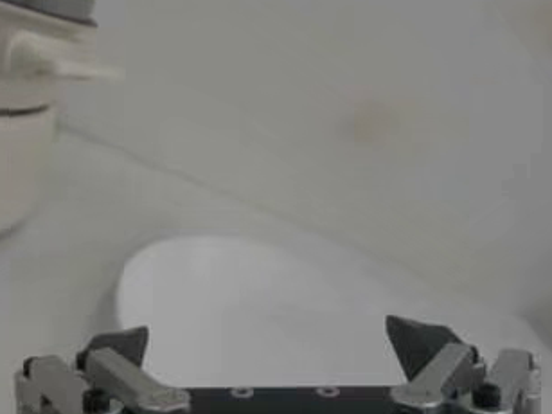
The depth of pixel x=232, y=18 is 654 millimetres.
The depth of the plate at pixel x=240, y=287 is 435 millimetres.
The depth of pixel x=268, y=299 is 445 millimetres.
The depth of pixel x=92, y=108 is 677 millimetres.
